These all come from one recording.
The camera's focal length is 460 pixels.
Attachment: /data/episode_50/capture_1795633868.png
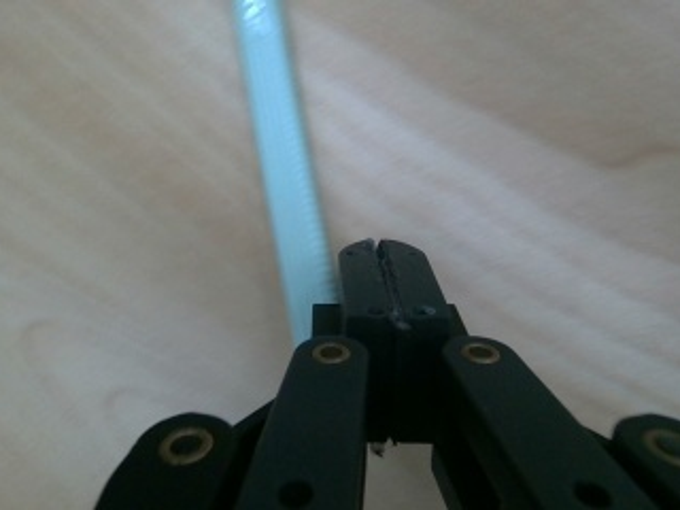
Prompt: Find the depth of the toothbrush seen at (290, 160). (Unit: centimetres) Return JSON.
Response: {"estimate_cm": 11.4}

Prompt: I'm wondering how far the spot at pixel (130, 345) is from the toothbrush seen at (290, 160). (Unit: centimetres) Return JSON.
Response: {"estimate_cm": 6.2}

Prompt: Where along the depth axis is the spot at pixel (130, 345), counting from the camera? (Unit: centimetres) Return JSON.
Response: {"estimate_cm": 11.7}

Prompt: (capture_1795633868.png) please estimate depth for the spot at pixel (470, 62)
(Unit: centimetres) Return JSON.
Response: {"estimate_cm": 11.3}

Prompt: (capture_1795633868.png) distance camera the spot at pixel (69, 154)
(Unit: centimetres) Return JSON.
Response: {"estimate_cm": 12.3}

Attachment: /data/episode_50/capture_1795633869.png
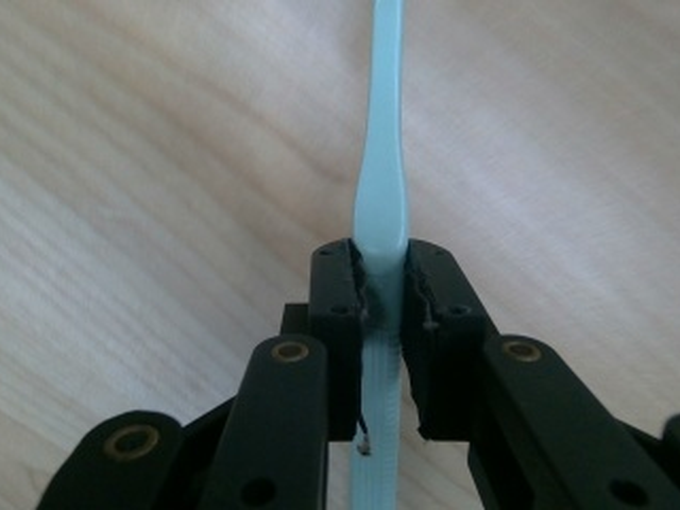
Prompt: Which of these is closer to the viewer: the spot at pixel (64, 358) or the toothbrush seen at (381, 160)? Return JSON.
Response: {"estimate": "toothbrush seen at (381, 160)"}

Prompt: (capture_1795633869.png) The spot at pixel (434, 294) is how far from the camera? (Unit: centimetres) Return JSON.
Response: {"estimate_cm": 8.1}

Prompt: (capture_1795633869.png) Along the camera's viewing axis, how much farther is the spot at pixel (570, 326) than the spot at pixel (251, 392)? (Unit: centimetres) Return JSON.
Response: {"estimate_cm": 7.0}

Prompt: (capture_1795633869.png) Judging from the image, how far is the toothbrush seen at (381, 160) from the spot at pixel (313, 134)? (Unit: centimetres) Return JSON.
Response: {"estimate_cm": 3.6}

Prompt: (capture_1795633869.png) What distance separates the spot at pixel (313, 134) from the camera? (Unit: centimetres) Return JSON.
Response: {"estimate_cm": 12.5}

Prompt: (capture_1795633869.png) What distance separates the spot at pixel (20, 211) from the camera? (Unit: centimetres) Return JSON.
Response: {"estimate_cm": 12.8}

